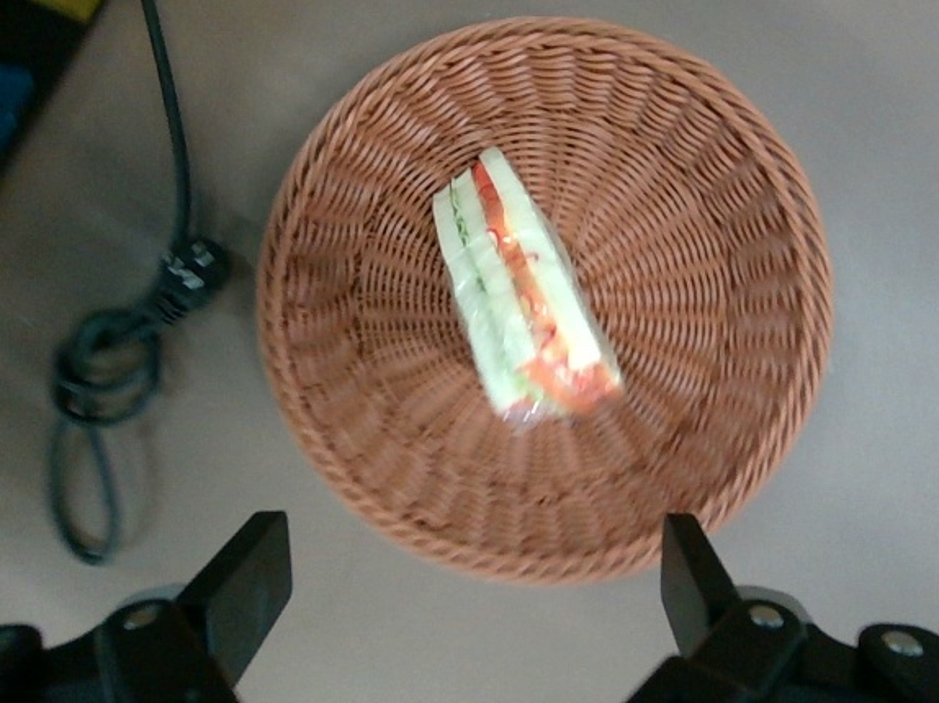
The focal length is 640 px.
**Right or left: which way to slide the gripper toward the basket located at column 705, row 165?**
right

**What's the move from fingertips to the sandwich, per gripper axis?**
0.4 inches to the right; 1.5 inches up; 4.4 inches forward

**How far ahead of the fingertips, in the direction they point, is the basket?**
7.7 inches

